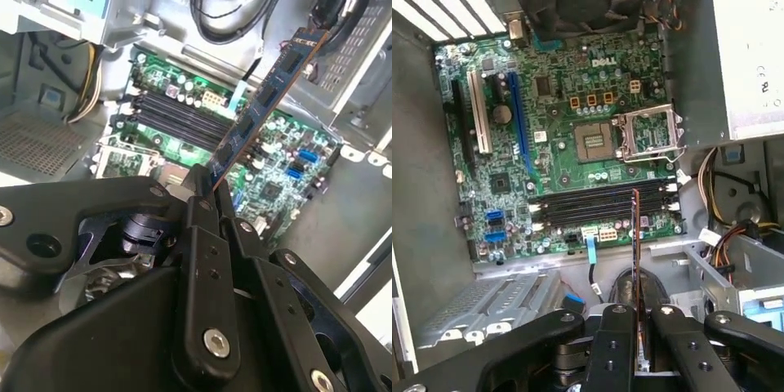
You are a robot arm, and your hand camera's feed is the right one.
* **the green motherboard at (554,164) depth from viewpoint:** 36 cm.
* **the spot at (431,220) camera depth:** 32 cm.
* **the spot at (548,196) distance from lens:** 36 cm.
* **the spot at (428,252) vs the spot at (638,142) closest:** The spot at (428,252).
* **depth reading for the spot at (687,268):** 37 cm.
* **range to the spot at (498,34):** 35 cm.
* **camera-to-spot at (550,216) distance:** 36 cm.
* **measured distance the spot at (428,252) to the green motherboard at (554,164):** 15 cm.
